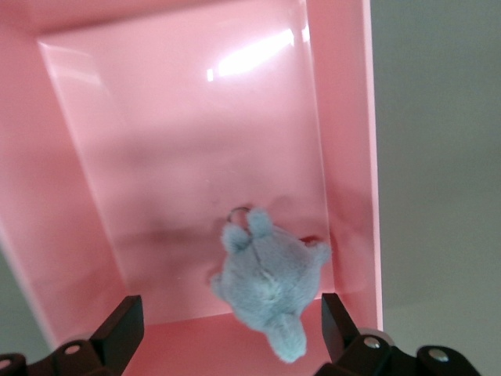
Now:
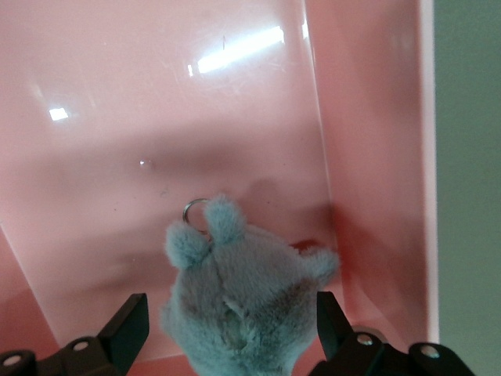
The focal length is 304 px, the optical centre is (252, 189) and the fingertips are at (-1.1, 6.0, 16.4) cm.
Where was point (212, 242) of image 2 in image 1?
[252, 236]
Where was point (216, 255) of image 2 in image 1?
[255, 245]
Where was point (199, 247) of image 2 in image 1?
[244, 239]
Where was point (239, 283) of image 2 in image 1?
[270, 261]
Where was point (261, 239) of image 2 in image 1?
[282, 235]
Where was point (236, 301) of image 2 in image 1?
[269, 272]
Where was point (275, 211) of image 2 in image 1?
[290, 216]
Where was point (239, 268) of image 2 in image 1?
[269, 253]
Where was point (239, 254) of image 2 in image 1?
[269, 244]
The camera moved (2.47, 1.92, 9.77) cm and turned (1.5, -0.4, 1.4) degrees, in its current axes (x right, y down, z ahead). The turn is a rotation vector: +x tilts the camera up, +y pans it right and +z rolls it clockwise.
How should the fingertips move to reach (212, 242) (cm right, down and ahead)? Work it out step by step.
In image 1: (252, 236)
Lens distortion: small
Corrected for the turn = (252, 236) rotated by (-1.5, 0.4, -1.4) degrees = (255, 244)
Shift in x = 255 - 212 = 43 px
Pixels from centre = 255 - 252 = 3 px
Depth = (focal length * move right - pixels from centre * move ahead) / shift = (304 * 2.47 - 3 * 9.77) / 43 = (750.88 - 29.31) / 43 = 721.57 / 43 = 16.8 cm
Right of the camera = (x - centre x) * depth / focal length = (212 - 252) * 16.8 / 304 = -2.2 cm
Down from the camera = (y - centre y) * depth / focal length = (242 - 189) * 16.8 / 304 = 2.9 cm
From the fingertips = (right, down, depth) - fingertips = (-2.2, 2.9, 16.8) - (-1.1, 6.0, 16.4) = (-1.1, -3.1, 0.4) cm
If I closed now, would that point be between the fingertips? no
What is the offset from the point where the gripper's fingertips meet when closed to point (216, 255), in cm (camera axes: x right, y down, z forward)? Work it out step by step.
In image 1: (255, 245)
Lens distortion: small
Corrected for the turn = (255, 245) rotated by (-1.5, 0.4, -1.4) degrees = (259, 253)
Shift in x = 259 - 216 = 43 px
Pixels from centre = 259 - 252 = 7 px
Depth = (focal length * move right - pixels from centre * move ahead) / shift = (304 * 2.47 - 7 * 9.77) / 43 = (750.88 - 68.39) / 43 = 682.49 / 43 = 15.9 cm
Right of the camera = (x - centre x) * depth / focal length = (216 - 252) * 15.9 / 304 = -1.9 cm
Down from the camera = (y - centre y) * depth / focal length = (255 - 189) * 15.9 / 304 = 3.5 cm
From the fingertips = (right, down, depth) - fingertips = (-1.9, 3.5, 15.9) - (-1.1, 6.0, 16.4) = (-0.8, -2.5, -0.5) cm
If I closed now, would that point be between the fingertips? no
